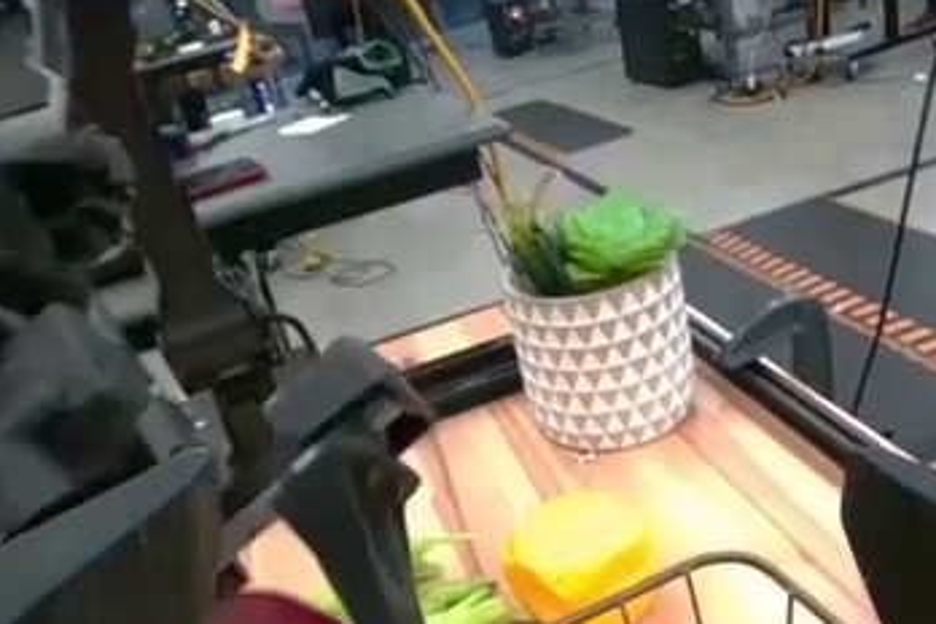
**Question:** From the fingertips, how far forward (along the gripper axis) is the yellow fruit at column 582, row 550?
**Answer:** The forward offset of the yellow fruit at column 582, row 550 from the gripper's fingertips along the gripper's pointing direction is 29.7 cm.

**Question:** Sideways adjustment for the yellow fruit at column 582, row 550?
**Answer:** Lining my fingers up with the yellow fruit at column 582, row 550 takes a sideways move of 5.3 cm to the right.

